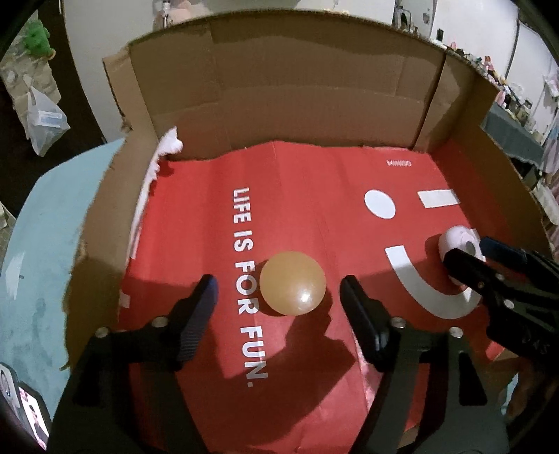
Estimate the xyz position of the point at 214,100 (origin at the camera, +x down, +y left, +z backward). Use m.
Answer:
(-0.102, 0.052, -0.154)

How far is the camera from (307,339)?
0.373ft

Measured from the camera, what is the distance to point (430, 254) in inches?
5.80

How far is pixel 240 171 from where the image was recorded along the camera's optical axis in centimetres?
18.3

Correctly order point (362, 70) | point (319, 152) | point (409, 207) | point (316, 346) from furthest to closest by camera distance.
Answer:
point (319, 152) → point (409, 207) → point (362, 70) → point (316, 346)

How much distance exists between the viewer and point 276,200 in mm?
164

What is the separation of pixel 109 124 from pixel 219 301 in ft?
0.519

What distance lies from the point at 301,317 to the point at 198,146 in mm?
172

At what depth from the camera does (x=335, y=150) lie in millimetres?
208

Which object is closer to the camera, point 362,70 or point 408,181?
point 362,70

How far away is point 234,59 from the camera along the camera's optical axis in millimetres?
127

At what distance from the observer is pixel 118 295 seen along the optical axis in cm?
9.6

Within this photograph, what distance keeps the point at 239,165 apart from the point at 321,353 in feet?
0.533

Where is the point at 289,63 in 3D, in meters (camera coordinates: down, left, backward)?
(-0.125, -0.009, -0.135)

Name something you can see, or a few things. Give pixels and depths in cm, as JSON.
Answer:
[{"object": "tan ball", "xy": [292, 283], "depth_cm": 11.6}, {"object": "cardboard box", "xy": [280, 87], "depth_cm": 15.3}, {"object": "red sheet", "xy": [314, 175], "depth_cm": 18.3}]

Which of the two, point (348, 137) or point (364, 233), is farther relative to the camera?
point (348, 137)

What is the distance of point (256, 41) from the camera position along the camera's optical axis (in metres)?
0.116

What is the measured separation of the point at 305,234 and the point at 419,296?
100 mm
